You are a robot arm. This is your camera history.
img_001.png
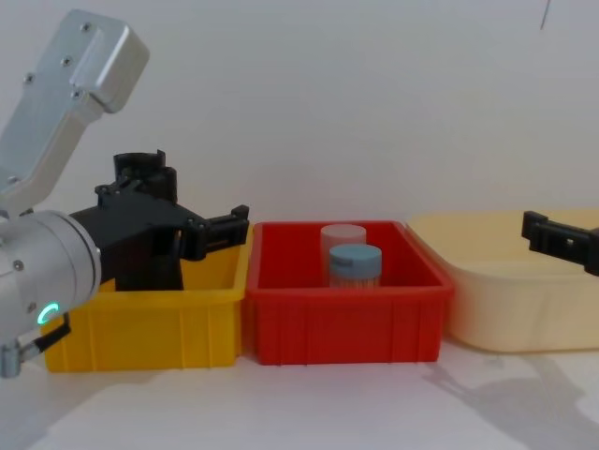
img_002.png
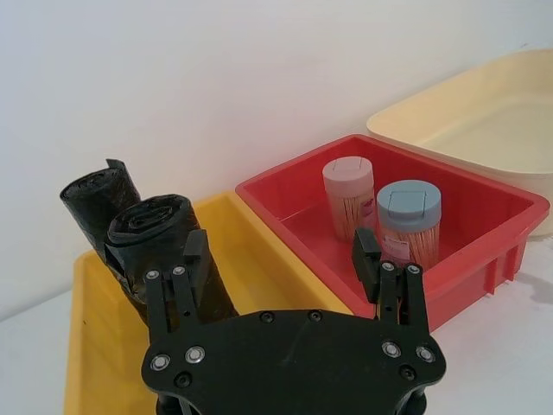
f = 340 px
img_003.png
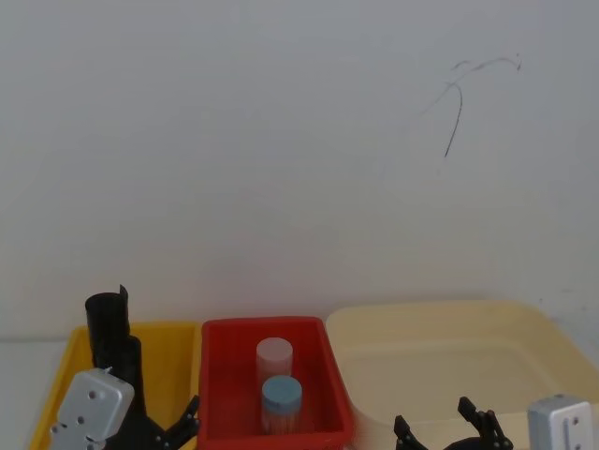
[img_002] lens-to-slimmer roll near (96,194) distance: 0.231 metres
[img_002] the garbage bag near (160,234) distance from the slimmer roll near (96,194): 0.094 metres
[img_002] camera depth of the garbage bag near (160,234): 0.168 metres
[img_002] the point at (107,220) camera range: 0.239 metres
